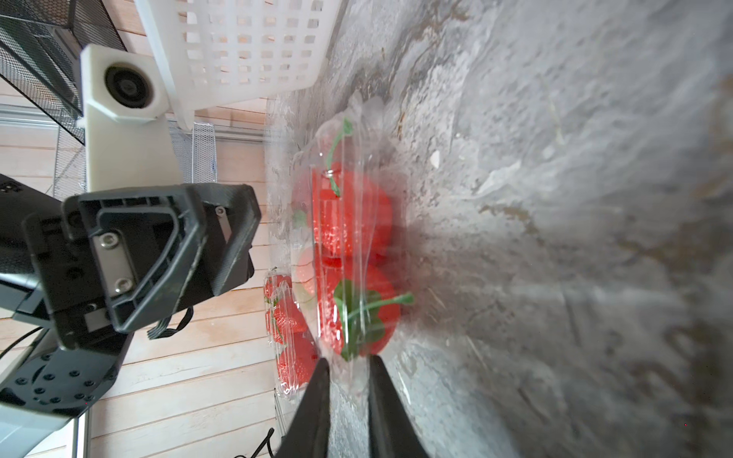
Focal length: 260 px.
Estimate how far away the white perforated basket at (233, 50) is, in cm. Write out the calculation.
Real span: about 10.6 cm
Edges: (157, 64), (321, 64)
Apparent span = 321 - 157 = 164 px
Distance from the camera = focal length * real span / apparent span = 260 * 10.6 / 164 = 16.8 cm
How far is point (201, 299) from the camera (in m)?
0.146
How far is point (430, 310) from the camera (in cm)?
10.3
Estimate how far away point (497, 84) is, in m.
0.073
